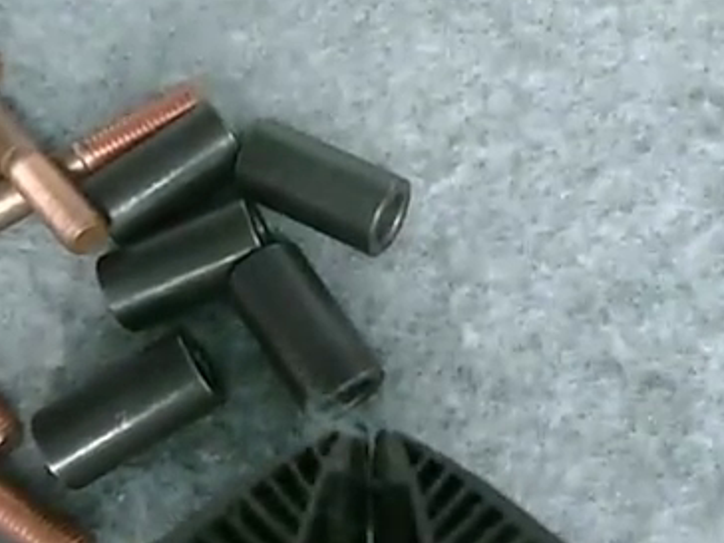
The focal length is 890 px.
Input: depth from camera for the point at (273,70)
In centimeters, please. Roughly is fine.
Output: 21 centimeters.
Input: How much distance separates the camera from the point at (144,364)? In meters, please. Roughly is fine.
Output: 0.18 meters.
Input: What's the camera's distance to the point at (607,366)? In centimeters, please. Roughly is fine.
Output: 17 centimeters.
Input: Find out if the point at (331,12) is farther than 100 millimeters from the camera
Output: Yes.
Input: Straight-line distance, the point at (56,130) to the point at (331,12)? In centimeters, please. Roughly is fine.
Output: 7 centimeters.
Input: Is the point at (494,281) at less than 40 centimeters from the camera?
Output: Yes.
